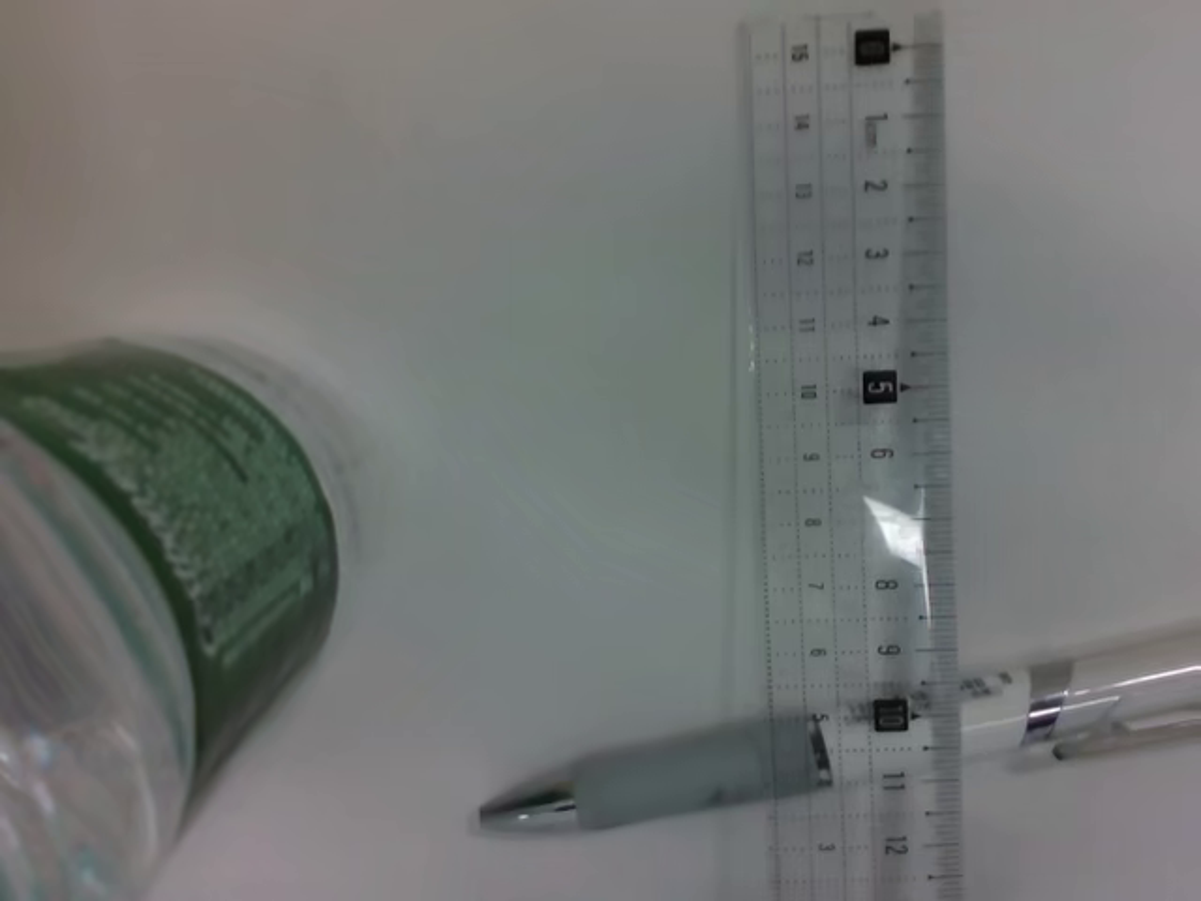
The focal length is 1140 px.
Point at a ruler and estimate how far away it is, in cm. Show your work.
Location: (849, 453)
Opposite edges: (758, 461), (949, 456)
Apparent span = sqrt((949 - 758)^2 + (461 - 456)^2) = 191 px
True span ≈ 2.9 cm
Distance from the camera = focal length * true span / apparent span = 1140 * 2.9 / 191 = 17.3 cm
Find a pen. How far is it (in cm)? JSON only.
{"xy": [789, 761], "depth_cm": 18.4}
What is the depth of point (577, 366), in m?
0.177
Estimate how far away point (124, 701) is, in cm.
9.7
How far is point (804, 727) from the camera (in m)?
0.184
